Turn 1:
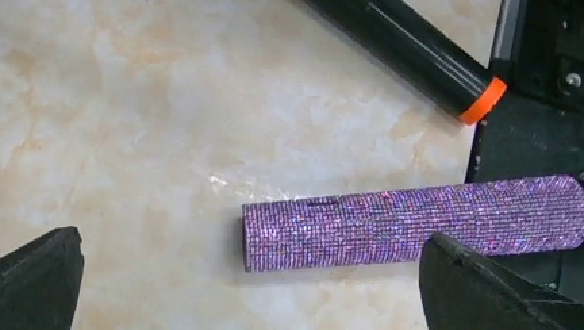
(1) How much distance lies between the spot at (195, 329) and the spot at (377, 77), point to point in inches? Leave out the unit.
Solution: 7.5
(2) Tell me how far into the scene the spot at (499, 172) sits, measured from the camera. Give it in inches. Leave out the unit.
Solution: 14.6
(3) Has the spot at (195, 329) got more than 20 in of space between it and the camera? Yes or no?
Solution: no
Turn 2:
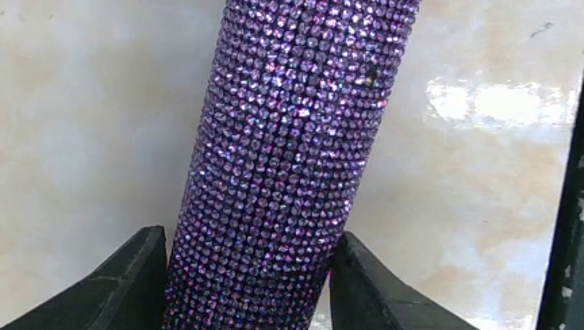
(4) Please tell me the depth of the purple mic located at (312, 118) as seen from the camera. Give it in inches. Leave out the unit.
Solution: 4.5
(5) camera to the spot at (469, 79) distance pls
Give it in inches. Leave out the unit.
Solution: 6.0
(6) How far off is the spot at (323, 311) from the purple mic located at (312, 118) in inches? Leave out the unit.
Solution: 2.9
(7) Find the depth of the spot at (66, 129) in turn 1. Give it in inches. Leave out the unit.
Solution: 12.9
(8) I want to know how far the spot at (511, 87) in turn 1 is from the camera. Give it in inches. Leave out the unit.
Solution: 15.3
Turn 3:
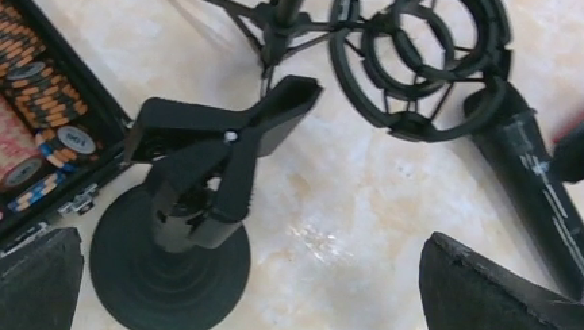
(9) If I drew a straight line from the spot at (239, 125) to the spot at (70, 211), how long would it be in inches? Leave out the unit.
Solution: 8.0
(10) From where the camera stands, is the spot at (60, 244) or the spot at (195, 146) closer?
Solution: spot at (60, 244)
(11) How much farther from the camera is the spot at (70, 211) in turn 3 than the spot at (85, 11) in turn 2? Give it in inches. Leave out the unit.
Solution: 8.1
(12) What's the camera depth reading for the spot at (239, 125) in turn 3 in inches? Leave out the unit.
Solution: 8.0
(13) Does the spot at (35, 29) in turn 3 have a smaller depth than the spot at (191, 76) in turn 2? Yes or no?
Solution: no
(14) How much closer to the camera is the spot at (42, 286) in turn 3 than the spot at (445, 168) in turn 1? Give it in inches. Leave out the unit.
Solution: 9.8
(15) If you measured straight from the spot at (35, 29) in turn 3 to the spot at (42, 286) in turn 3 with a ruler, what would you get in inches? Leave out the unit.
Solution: 12.9
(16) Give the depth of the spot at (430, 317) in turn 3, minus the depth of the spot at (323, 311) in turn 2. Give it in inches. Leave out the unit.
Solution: -1.0
